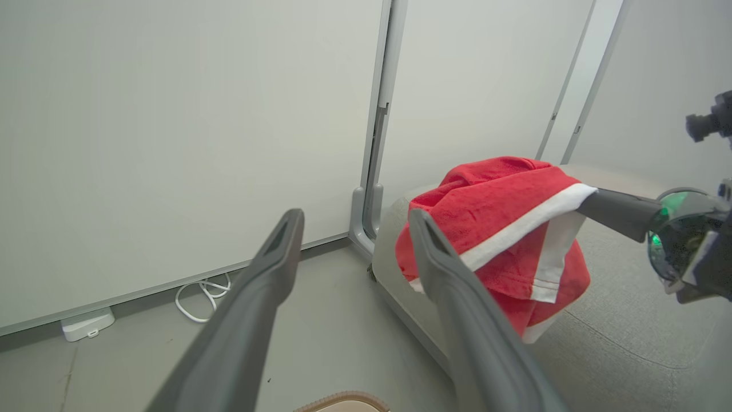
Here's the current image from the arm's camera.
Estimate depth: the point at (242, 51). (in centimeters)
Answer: Somewhere near 55.2 centimeters.
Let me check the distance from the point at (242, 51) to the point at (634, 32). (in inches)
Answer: About 58.7 inches.
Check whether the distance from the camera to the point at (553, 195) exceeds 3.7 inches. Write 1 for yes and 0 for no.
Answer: 1
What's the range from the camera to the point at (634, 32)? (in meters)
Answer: About 1.074 meters from the camera.
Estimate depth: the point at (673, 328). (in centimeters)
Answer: 32.5 centimeters from the camera.
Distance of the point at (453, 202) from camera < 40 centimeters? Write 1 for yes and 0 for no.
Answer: 1
